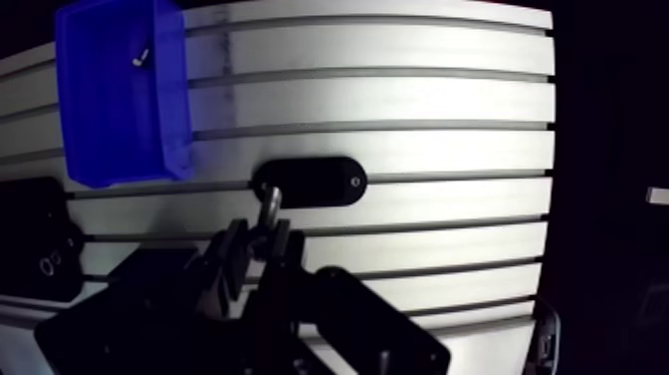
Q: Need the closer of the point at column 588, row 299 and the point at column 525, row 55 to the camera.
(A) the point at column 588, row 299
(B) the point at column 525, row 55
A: (B) the point at column 525, row 55
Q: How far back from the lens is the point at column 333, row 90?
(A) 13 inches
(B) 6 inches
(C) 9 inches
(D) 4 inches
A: (A) 13 inches
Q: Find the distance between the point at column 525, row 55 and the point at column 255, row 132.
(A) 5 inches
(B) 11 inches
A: (B) 11 inches
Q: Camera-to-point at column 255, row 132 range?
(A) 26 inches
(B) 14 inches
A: (B) 14 inches
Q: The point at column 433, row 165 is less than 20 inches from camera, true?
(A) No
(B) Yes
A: (B) Yes
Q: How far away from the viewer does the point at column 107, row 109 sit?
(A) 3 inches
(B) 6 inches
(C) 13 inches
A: (C) 13 inches
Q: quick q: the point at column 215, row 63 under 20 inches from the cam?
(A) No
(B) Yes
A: (B) Yes
